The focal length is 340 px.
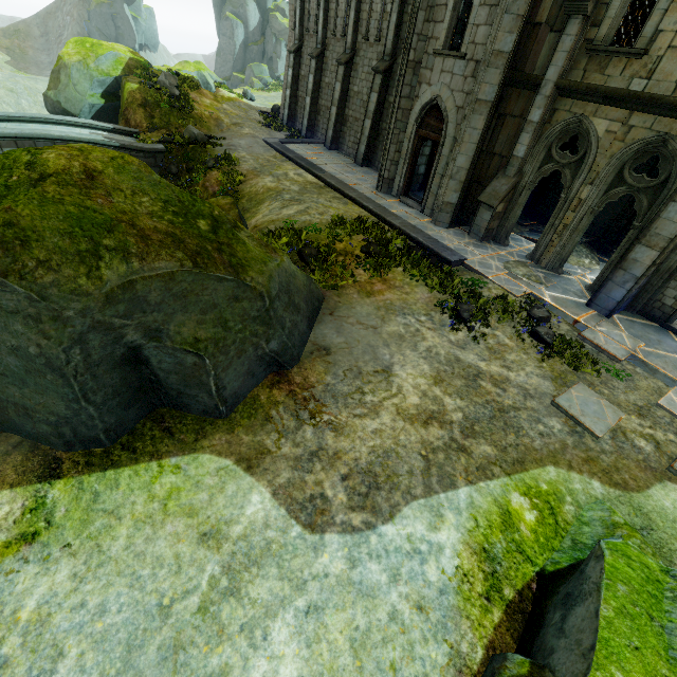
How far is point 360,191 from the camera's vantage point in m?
15.0

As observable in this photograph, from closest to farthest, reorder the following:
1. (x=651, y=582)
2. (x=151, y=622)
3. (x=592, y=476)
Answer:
(x=151, y=622), (x=651, y=582), (x=592, y=476)

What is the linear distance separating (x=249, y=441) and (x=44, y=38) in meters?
86.4

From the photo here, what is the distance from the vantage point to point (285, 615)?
4.05 meters

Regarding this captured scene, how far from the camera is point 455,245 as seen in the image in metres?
12.1

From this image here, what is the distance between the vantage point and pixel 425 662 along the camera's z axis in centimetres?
393

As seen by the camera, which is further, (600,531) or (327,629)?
(600,531)

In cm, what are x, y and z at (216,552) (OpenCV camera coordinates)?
(-160, 281, 445)

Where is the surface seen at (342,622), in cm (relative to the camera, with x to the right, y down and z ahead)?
(4, 342, 407)

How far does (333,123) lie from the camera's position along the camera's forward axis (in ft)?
65.7

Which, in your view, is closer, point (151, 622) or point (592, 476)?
point (151, 622)

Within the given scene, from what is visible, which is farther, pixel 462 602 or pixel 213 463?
pixel 213 463

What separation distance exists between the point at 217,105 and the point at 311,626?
2812 cm

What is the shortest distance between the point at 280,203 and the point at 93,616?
1291 centimetres

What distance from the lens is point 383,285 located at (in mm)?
9953

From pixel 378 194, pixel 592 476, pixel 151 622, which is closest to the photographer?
pixel 151 622

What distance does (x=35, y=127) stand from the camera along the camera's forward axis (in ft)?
51.4

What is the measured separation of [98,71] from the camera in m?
19.0

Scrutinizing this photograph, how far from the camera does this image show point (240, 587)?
4199 mm

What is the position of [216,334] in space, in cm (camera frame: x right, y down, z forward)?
(-205, -6, 567)

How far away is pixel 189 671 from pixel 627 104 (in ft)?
46.7

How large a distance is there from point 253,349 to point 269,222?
700cm

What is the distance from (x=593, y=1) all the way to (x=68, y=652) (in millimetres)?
16018
